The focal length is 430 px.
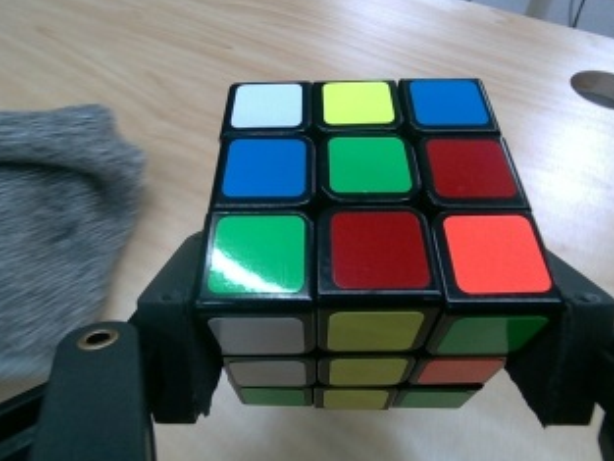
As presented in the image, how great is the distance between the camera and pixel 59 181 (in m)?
0.17

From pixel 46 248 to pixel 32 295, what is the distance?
0.067ft

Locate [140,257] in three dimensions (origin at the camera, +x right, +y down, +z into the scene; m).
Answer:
(-0.074, 0.012, 0.192)

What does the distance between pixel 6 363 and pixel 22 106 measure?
19.5cm

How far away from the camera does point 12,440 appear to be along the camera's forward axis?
60 millimetres

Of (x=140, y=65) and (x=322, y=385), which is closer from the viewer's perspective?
(x=322, y=385)

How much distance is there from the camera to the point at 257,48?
31.4cm

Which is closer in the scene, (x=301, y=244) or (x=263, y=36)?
(x=301, y=244)

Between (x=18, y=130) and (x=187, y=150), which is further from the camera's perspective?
(x=187, y=150)

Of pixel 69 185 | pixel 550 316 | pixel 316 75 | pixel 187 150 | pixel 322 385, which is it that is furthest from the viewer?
pixel 316 75

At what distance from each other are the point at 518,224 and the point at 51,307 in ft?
0.49

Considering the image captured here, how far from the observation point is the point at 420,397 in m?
0.10

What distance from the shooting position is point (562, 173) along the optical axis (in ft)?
0.75

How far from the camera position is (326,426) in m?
0.15

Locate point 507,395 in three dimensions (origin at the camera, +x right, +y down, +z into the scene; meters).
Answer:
(0.073, 0.060, 0.152)

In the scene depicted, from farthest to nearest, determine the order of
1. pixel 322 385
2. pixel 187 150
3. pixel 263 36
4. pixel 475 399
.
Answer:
pixel 263 36 > pixel 187 150 > pixel 475 399 > pixel 322 385

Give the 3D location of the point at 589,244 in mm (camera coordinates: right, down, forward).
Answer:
(135, 7, 198)

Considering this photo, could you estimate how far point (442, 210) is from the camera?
75 millimetres

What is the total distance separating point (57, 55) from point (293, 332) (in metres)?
0.32

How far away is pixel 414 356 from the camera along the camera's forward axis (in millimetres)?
79

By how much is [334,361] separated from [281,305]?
22 millimetres

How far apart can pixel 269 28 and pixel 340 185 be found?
0.30 metres

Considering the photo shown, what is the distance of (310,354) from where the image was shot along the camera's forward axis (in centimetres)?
7.8
